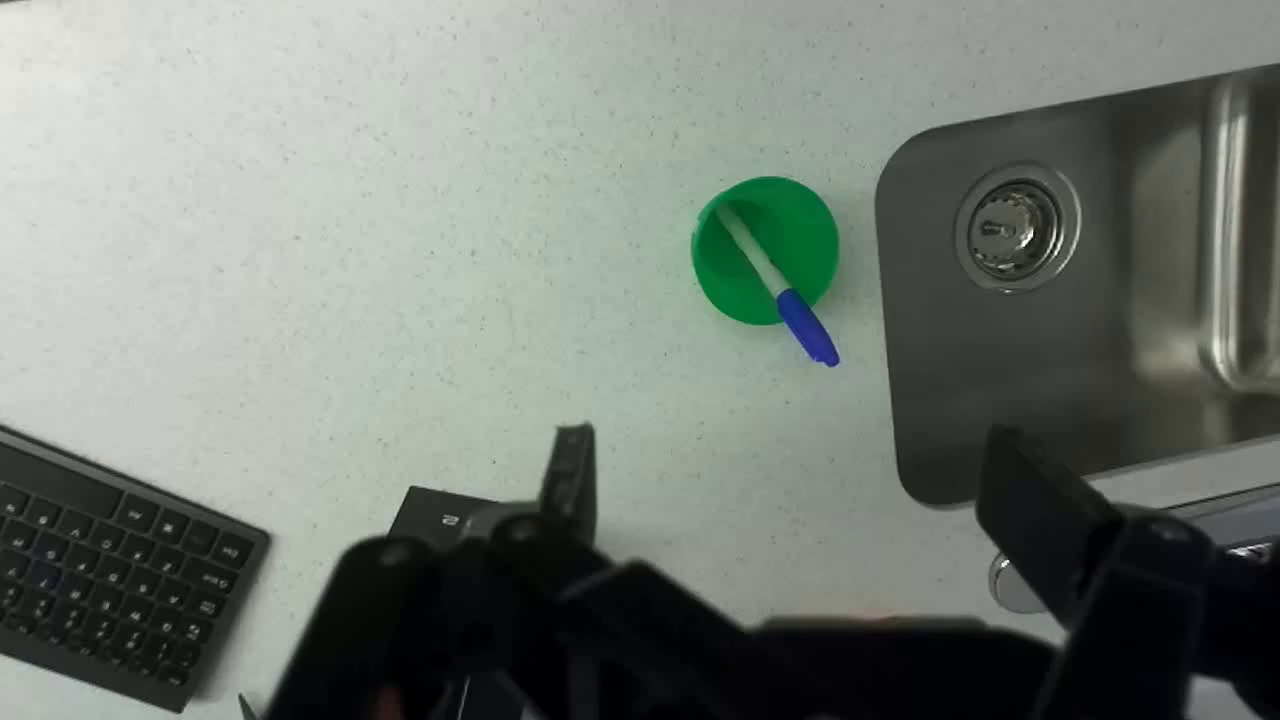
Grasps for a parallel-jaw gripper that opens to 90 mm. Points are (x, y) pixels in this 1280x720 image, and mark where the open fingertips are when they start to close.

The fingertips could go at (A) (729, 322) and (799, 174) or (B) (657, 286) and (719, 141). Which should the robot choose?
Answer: A

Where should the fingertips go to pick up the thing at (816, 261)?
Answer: [[728, 322], [811, 179]]

